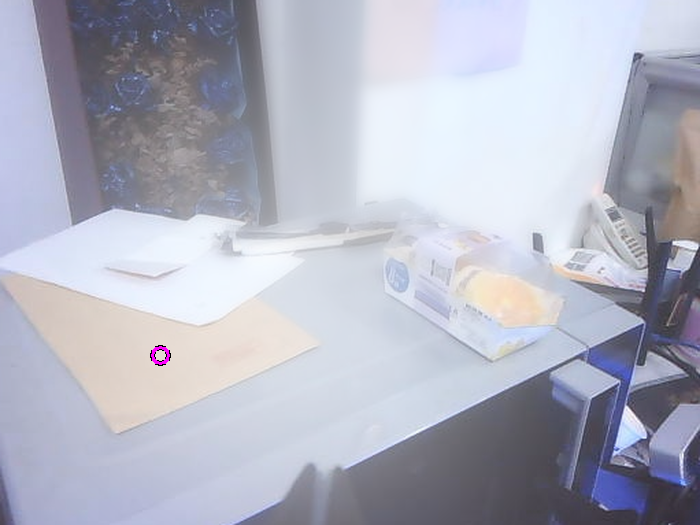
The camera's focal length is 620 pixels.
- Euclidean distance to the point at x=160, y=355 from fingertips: 352 mm
